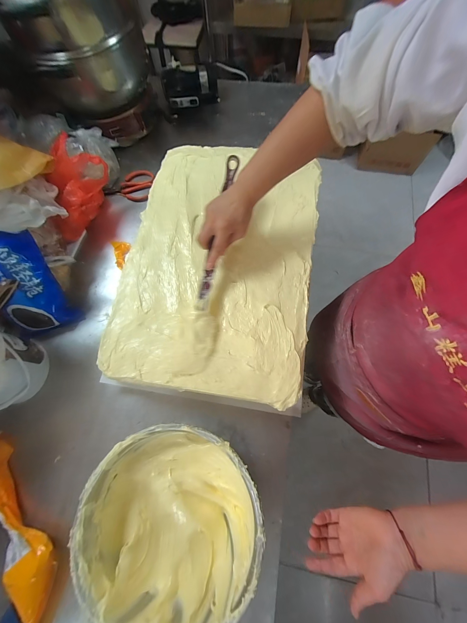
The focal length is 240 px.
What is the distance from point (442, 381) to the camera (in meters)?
0.262

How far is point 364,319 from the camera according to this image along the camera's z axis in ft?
1.249

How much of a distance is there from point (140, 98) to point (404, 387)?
33.34 inches

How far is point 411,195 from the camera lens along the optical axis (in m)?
1.359

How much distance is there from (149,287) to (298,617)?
4.186ft

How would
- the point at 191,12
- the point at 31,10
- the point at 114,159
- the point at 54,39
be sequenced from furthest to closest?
the point at 191,12 > the point at 114,159 > the point at 54,39 > the point at 31,10

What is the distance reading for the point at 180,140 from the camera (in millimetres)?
750

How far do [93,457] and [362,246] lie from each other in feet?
5.141

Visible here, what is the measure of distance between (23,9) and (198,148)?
33.6 cm

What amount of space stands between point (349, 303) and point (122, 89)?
0.703 meters

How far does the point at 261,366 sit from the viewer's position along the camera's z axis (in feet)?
1.361

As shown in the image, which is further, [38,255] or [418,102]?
[38,255]

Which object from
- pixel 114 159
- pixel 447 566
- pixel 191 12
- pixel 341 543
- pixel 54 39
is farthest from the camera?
pixel 191 12

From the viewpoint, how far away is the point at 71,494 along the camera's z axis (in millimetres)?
429

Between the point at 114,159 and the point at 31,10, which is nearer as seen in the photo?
the point at 31,10

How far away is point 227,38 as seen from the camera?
1.324 m

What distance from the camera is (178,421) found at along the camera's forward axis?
1.618 ft

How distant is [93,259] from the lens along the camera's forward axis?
1.972ft

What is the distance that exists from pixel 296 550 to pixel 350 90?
136.7 centimetres

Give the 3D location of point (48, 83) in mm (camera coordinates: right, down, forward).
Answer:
(-377, -465, 498)

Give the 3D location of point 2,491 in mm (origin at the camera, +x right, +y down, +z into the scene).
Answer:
(-400, 310, 421)

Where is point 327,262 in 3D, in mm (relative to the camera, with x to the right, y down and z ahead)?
(543, -284, 1413)
